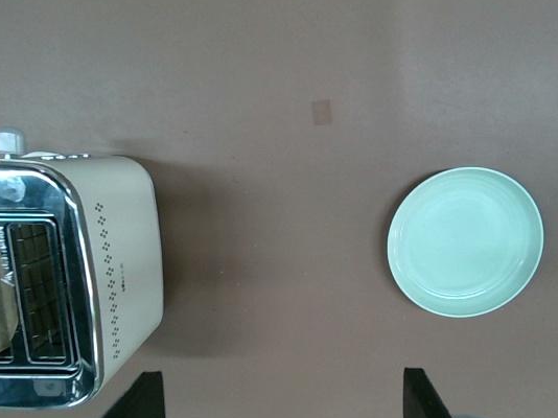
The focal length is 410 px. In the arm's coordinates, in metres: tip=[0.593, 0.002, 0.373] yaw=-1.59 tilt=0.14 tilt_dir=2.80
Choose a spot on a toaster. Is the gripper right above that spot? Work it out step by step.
Toaster: at (68, 222)
Where the gripper would land: (316, 210)
Gap right in the image ≈ -0.217 m
Gap up in the image ≈ 0.026 m, after correcting for the viewing angle (in raw pixels, the point is below the landing spot)
Image right, in the arm's axes = (cos(yaw), sin(yaw)) = (cos(-1.59), sin(-1.59)) = (-0.019, -1.000)
Image up, in the arm's axes = (-sin(yaw), cos(yaw)) = (1.000, -0.019)
Move = gap right × image right + gap up × image up = -0.217 × (-0.019, -1.000) + 0.026 × (1.000, -0.019) = (0.030, 0.217) m
Goal = tip + move = (0.593, 0.002) + (0.030, 0.217) = (0.623, 0.219) m
Length of the move = √(0.030² + 0.217²) = 0.219 m
Lined up (within 0.02 m)? 0.219 ≥ 0.02, so no
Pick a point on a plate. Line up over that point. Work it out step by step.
Plate: at (465, 239)
Where the gripper would land: (316, 210)
Gap right in the image ≈ 0.195 m
Gap up in the image ≈ -0.039 m
Image right, in the arm's axes = (cos(yaw), sin(yaw)) = (cos(-1.59), sin(-1.59)) = (-0.019, -1.000)
Image up, in the arm's axes = (-sin(yaw), cos(yaw)) = (1.000, -0.019)
Move = gap right × image right + gap up × image up = 0.195 × (-0.019, -1.000) + (-0.039) × (1.000, -0.019) = (-0.043, -0.194) m
Goal = tip + move = (0.593, 0.002) + (-0.043, -0.194) = (0.550, -0.192) m
Length of the move = √((-0.043)² + (-0.194)²) = 0.199 m
Lined up to begin with (within 0.02 m)? 0.199 ≥ 0.02, so no
